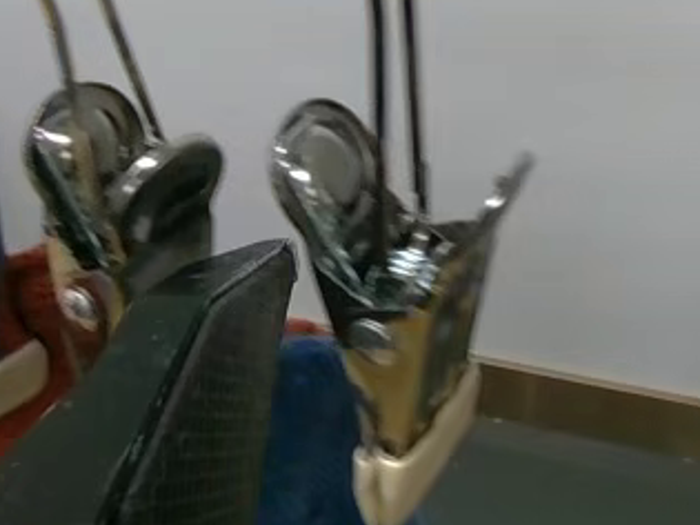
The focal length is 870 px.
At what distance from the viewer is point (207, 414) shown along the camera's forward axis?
0.261ft

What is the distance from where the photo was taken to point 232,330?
87 mm

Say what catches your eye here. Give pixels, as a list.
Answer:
- empty end clip (398, 348)

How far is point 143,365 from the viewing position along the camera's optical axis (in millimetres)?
77

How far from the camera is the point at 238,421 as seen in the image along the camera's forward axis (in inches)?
3.47

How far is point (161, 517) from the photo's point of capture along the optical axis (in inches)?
2.79

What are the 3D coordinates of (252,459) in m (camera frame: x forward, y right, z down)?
(0.093, -0.009, 0.020)

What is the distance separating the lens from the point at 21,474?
0.070 m

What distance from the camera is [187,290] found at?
88mm

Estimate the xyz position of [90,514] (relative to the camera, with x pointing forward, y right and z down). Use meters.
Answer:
(0.065, -0.017, 0.017)

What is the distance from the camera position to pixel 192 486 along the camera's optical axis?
0.076 metres
